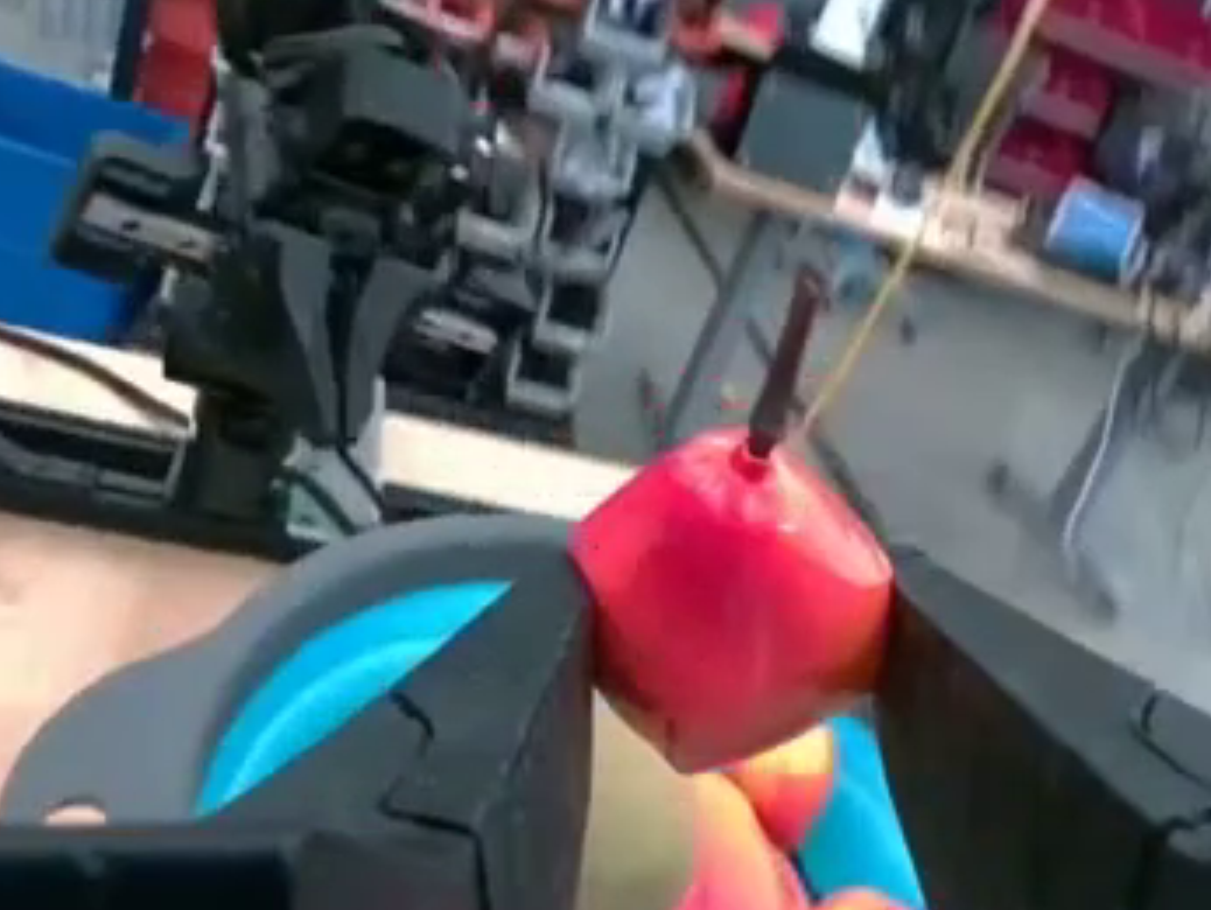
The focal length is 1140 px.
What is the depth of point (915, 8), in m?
4.51
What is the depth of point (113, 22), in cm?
239.5
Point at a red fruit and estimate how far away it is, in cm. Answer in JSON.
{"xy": [729, 554], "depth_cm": 9.0}
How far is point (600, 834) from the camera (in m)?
0.21
